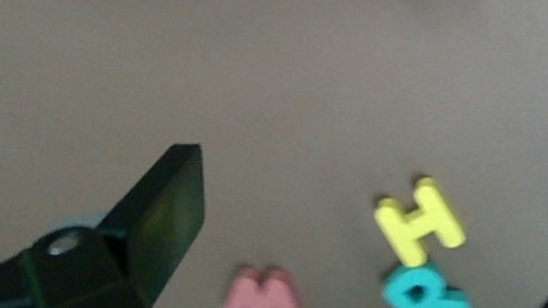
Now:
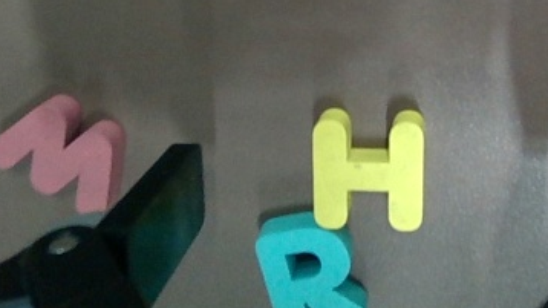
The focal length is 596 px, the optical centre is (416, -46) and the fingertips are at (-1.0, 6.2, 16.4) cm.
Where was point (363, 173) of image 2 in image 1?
[416, 226]
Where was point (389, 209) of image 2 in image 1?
[440, 239]
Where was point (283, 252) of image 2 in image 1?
[401, 291]
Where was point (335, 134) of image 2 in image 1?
[390, 213]
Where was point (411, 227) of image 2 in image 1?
[458, 243]
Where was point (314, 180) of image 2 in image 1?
[391, 242]
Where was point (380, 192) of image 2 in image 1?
[431, 232]
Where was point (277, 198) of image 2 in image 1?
[382, 262]
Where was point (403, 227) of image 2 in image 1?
[454, 245]
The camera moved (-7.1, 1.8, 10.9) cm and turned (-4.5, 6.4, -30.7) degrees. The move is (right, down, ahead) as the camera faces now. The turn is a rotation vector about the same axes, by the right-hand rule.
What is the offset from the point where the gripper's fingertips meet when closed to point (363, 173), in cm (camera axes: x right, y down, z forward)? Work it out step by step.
Match in image 1: (416, 226)
Lens distortion: small
Without the rotation = (416, 226) rotated by (4.5, -6.4, 30.7) degrees = (228, 123)
Shift in x = 228 − 363 = -135 px
Pixels from centre = 228 − 416 = -188 px
Depth = (focal length × move right − pixels from centre × move ahead) / shift = (596 × (-7.1) − (-188) × 10.9) / (-135) = (-4231.6 − (-2049.2)) / (-135) = -2182.4 / (-135) = 16.2 cm
Right of the camera = (x − centre x) × depth / focal length = (363 − 416) × 16.2 / 596 = -1.4 cm
Down from the camera = (y − centre y) × depth / focal length = (173 − (-46)) × 16.2 / 596 = 6.0 cm
Offset = (right, down, depth) − fingertips = (-1.4, 6.0, 16.2) − (-1.0, 6.2, 16.4) = (-0.4, -0.2, -0.2) cm
Would the fingertips close on that exact spot? yes
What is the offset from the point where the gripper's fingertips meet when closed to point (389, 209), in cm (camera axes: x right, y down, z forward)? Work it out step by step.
Match in image 1: (440, 239)
Lens distortion: small
Without the rotation = (440, 239) rotated by (4.5, -6.4, 30.7) degrees = (242, 145)
Shift in x = 242 − 389 = -147 px
Pixels from centre = 242 − 416 = -174 px
Depth = (focal length × move right − pixels from centre × move ahead) / shift = (596 × (-7.1) − (-174) × 10.9) / (-147) = (-4231.6 − (-1896.6)) / (-147) = -2335 / (-147) = 15.9 cm
Right of the camera = (x − centre x) × depth / focal length = (389 − 416) × 15.9 / 596 = -0.7 cm
Down from the camera = (y − centre y) × depth / focal length = (209 − (-46)) × 15.9 / 596 = 6.8 cm
Offset = (right, down, depth) − fingertips = (-0.7, 6.8, 15.9) − (-1.0, 6.2, 16.4) = (0.3, 0.6, -0.5) cm
Would the fingertips close on that exact spot? yes
